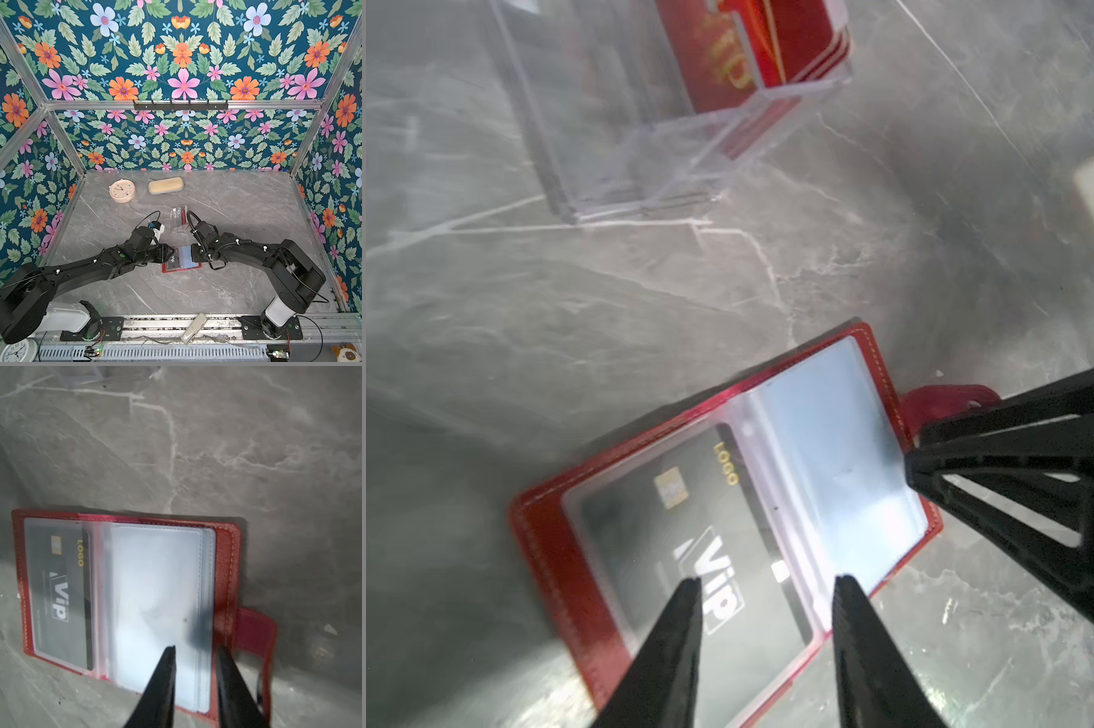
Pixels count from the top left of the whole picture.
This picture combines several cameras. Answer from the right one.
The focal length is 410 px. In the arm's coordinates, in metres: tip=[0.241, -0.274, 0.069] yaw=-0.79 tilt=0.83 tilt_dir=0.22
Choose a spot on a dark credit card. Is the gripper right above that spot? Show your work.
Dark credit card: at (653, 522)
Going straight down, the gripper lands at: (683, 550)
Error right in the image ~ -0.011 m
Error up in the image ~ 0.010 m
Image right, in the arm's axes = (cos(yaw), sin(yaw)) = (cos(-0.79), sin(-0.79)) = (0.704, -0.710)
Image up, in the arm's axes = (-sin(yaw), cos(yaw)) = (0.710, 0.704)
Move = error right * image right + error up * image up = -0.011 * (0.704, -0.710) + 0.010 * (0.710, 0.704) = (-0.001, 0.015) m
Target = tip + move = (0.241, -0.274) + (-0.001, 0.015) = (0.240, -0.259) m
Distance to move = sqrt((-0.001)**2 + 0.015**2) = 0.015 m
Lined up (within 0.02 m)? 0.015 < 0.02, so yes
